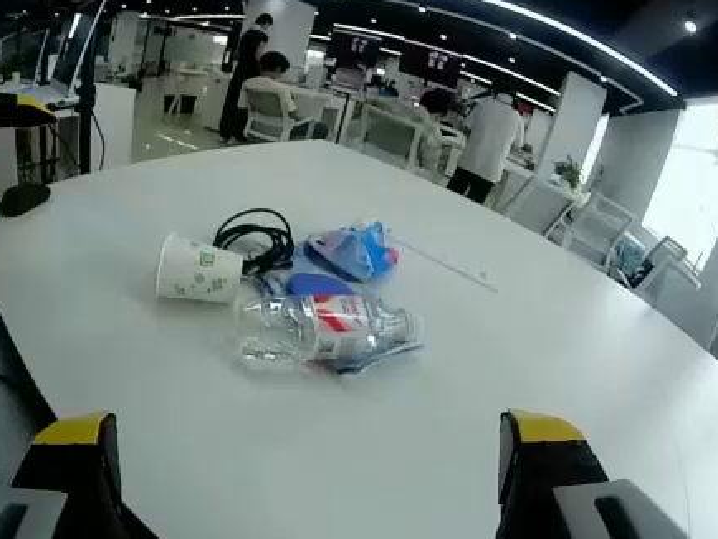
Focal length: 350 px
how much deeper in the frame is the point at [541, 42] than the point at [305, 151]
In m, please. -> About 2.86 meters
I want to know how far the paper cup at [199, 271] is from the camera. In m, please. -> About 0.31 meters
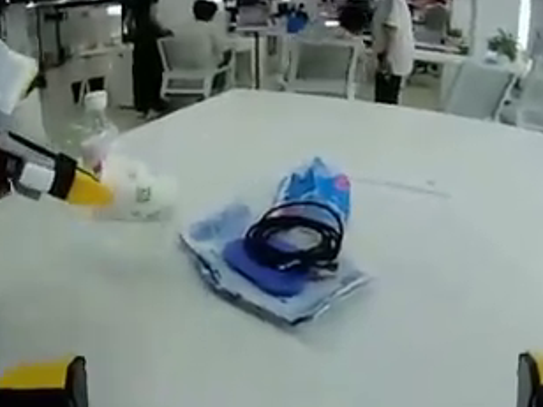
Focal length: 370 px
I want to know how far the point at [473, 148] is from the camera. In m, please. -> About 0.76 meters
